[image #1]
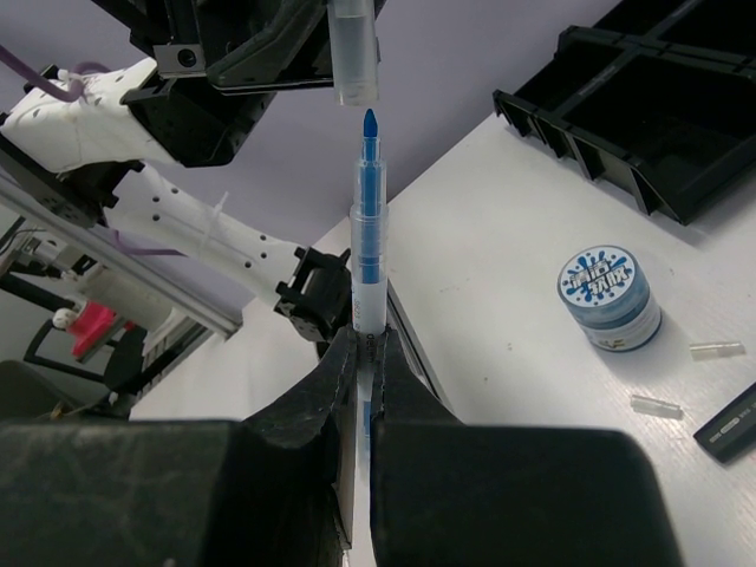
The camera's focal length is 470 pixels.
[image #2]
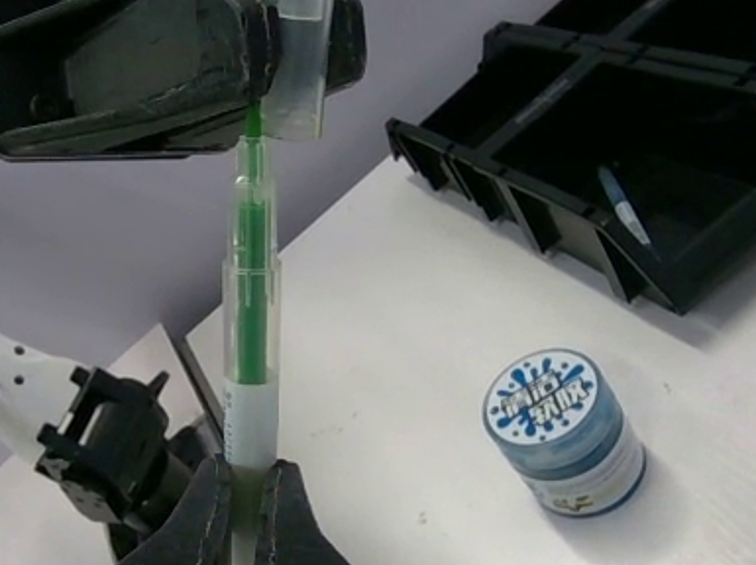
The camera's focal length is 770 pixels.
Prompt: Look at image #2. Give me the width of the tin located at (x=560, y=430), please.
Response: In reality, the tin located at (x=560, y=430) is 62 millimeters wide.

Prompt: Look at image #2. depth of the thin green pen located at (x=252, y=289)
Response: The distance between the lens and the thin green pen located at (x=252, y=289) is 125 millimeters.

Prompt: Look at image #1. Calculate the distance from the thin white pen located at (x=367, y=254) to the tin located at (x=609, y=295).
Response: The segment joining the thin white pen located at (x=367, y=254) and the tin located at (x=609, y=295) has a length of 289 millimeters.

